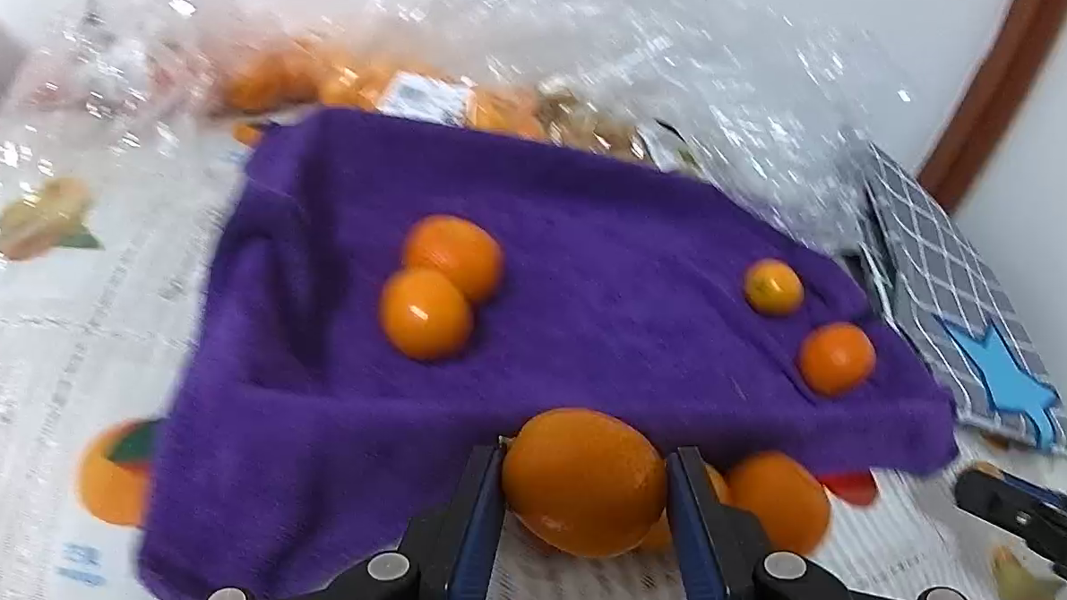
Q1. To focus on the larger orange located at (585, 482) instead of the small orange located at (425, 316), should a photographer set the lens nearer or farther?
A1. nearer

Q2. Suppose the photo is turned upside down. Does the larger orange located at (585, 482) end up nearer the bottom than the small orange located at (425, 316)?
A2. no

